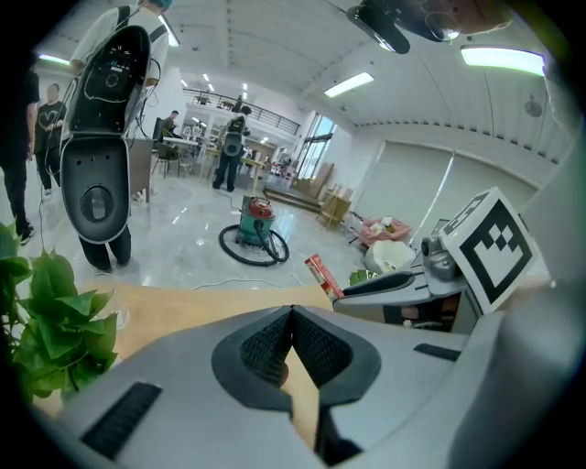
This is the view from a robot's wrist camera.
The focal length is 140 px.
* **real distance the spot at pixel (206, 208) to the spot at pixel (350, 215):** 2.93 meters
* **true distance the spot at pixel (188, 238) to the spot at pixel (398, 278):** 1.43 meters
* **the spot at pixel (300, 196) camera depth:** 3.98 meters
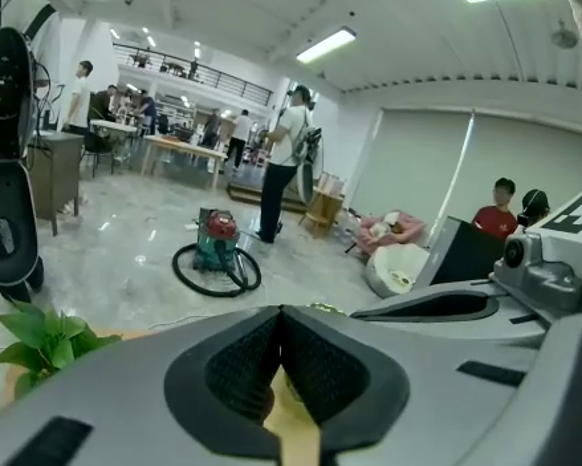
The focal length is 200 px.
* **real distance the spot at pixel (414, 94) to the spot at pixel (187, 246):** 3.76 meters
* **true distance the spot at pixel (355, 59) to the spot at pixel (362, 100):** 1.11 meters
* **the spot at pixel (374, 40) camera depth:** 1.77 meters
